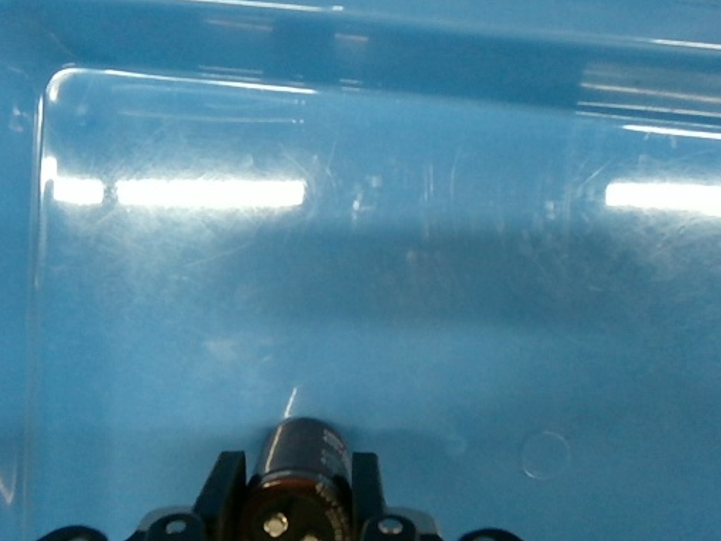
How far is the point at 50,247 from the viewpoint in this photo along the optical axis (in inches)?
6.74

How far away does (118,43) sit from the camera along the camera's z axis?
15.8 cm

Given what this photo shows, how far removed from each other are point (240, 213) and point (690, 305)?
14.6cm

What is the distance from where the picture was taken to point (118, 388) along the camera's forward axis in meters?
0.17

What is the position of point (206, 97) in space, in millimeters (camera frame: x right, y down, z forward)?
(-48, -53, 170)

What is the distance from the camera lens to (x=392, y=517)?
0.394ft

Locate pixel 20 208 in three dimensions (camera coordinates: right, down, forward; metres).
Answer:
(-0.105, -0.019, 0.165)

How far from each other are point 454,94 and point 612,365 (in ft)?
0.33

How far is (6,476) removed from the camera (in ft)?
0.55

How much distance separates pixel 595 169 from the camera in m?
0.17

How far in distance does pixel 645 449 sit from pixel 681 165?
0.300ft

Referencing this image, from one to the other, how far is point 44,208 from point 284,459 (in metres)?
0.11

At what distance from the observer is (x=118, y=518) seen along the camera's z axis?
178 millimetres

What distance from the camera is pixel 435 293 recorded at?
0.18 m

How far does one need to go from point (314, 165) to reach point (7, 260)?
0.10 meters

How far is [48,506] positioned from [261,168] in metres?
0.14

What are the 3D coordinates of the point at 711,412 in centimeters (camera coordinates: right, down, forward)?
(11.4, 4.6, 18.2)

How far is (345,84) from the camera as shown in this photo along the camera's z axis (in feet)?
0.56
